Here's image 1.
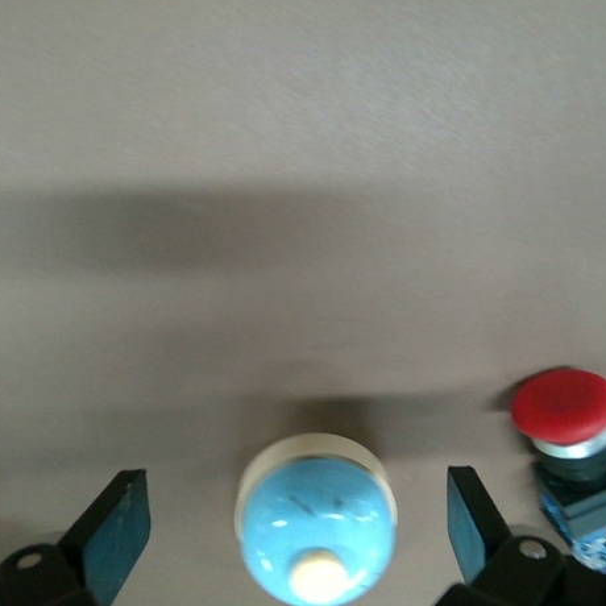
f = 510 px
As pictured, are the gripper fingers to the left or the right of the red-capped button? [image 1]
left
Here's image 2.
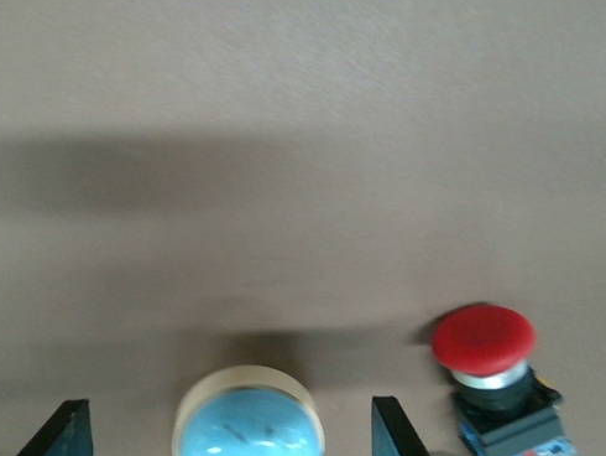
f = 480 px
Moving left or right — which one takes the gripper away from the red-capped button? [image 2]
left
